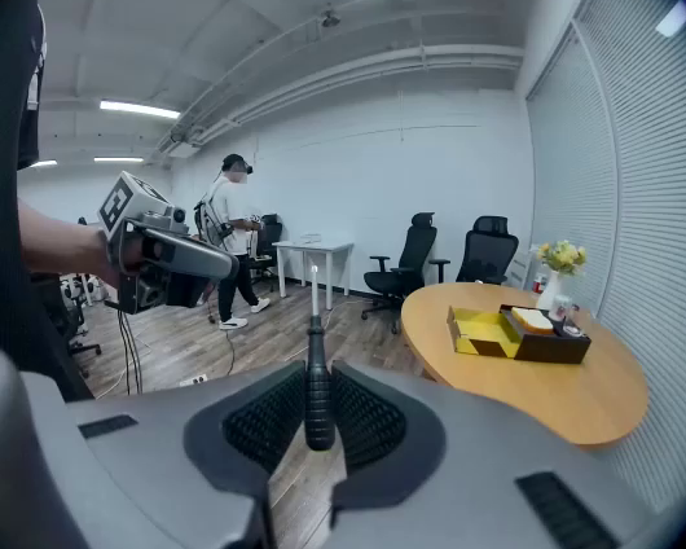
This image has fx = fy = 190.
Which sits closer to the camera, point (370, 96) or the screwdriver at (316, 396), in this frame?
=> The screwdriver at (316, 396) is closest.
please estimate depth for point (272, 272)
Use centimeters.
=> Close to 308.9 centimeters.
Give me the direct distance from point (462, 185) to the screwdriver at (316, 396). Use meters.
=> Looks like 2.436 meters.
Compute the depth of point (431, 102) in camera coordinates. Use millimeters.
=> It's 1737 millimeters away.
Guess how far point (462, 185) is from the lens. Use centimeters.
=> Point (462, 185) sits about 186.8 centimeters away.
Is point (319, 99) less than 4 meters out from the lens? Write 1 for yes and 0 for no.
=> 1
